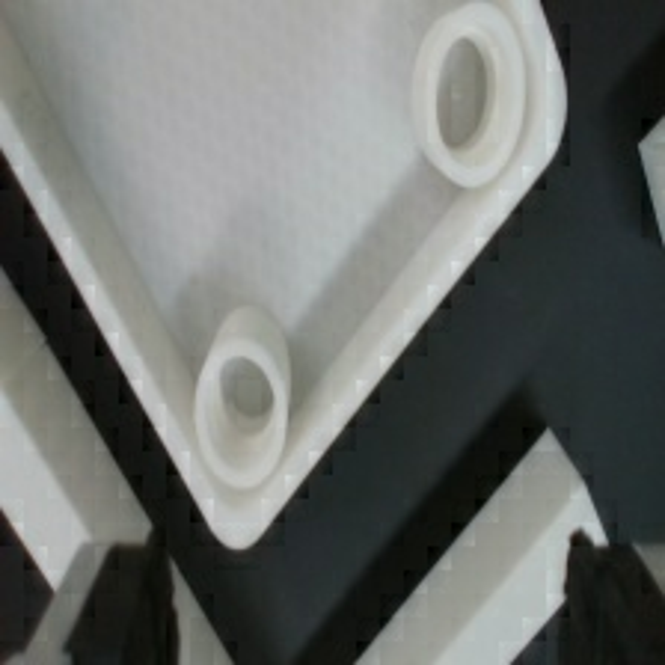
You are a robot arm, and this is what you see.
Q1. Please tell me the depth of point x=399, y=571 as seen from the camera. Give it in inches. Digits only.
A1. 8.5

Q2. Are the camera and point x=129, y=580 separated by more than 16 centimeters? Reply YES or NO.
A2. NO

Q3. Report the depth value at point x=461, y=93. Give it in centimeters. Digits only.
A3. 17.8

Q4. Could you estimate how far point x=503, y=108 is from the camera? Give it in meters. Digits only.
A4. 0.159

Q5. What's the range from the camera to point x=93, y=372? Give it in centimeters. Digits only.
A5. 19.3

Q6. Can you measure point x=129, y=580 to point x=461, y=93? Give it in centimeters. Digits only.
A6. 15.0

